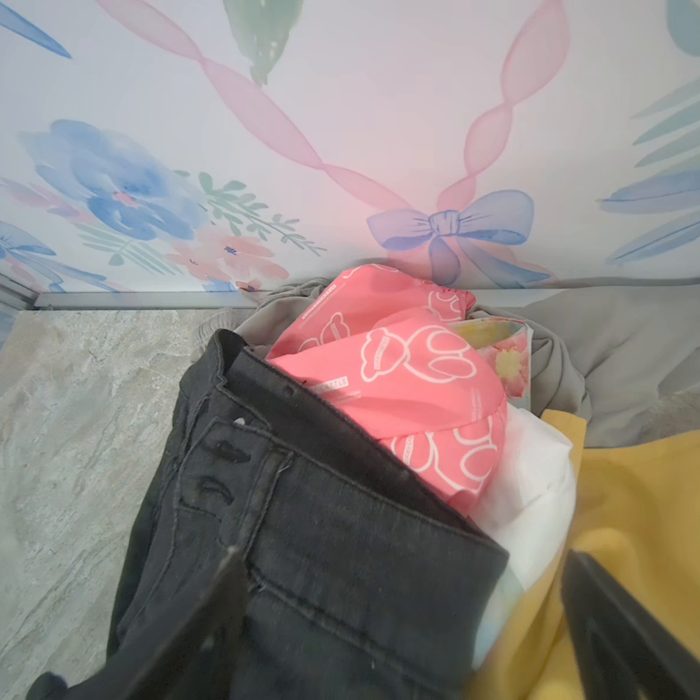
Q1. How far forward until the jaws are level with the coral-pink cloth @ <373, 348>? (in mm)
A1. 140 mm

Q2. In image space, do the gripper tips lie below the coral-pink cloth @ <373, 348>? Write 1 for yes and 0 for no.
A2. 1

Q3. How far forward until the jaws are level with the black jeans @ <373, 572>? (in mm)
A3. 47 mm

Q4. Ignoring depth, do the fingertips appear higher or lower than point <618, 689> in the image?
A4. higher

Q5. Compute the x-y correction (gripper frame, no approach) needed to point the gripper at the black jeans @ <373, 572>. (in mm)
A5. left 12 mm, then down 66 mm

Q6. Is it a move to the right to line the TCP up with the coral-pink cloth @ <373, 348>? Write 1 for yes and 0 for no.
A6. 0

